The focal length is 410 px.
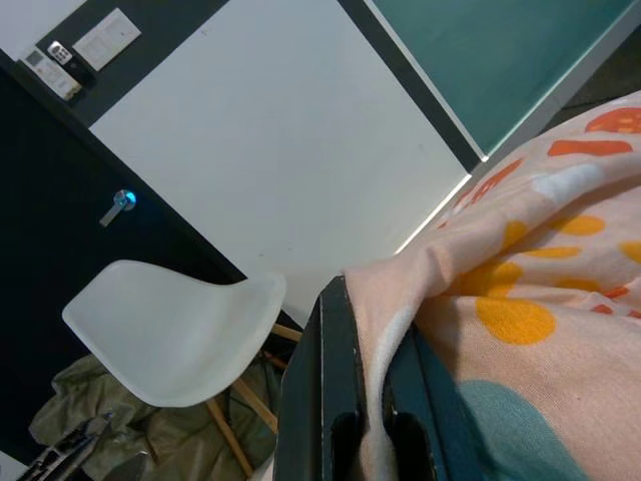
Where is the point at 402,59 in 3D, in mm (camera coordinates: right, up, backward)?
(303, 621, -1432)

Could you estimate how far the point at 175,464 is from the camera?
1.06m

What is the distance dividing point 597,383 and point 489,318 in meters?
0.02

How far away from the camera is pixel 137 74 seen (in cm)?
111.7

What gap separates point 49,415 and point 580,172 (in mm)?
1337

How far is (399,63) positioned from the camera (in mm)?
1430

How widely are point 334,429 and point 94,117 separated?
4.090 feet

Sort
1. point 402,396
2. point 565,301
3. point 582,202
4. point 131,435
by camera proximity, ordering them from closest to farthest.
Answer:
point 402,396, point 565,301, point 582,202, point 131,435

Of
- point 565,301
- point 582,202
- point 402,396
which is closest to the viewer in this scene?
point 402,396

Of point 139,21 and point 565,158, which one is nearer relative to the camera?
point 565,158

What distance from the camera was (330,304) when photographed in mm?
90

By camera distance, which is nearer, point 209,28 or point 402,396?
point 402,396

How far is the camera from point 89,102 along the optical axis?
3.565ft

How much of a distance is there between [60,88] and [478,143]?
1408 mm

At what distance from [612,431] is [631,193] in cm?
9.1

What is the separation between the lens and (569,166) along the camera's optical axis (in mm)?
130

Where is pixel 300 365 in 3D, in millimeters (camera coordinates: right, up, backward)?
(-3, -25, -77)

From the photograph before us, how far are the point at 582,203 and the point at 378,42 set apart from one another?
1431 mm

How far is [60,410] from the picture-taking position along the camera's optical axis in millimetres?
1085

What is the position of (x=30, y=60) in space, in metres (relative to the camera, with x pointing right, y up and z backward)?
(-0.721, 0.440, -1.027)

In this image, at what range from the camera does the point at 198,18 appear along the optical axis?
114.9 centimetres

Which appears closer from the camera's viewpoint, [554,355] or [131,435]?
[554,355]

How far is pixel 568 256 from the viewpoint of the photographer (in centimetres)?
11.2
